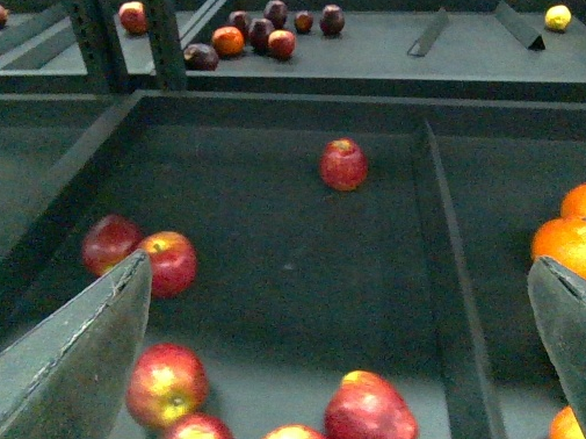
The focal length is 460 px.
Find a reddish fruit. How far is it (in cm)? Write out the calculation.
Pixel: (344, 166)
Edges: (343, 138), (343, 191)
Apparent size = 191 - 138 = 53 px
Actual size ≈ 9.4 cm
Distance from the camera = focal length * actual size / apparent size = 460 * 9.4 / 53 = 81.6 cm
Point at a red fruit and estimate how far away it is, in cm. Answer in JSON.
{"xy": [367, 410], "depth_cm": 41.1}
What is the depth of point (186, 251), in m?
0.61
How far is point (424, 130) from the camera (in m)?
0.82
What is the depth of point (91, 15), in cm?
91.3
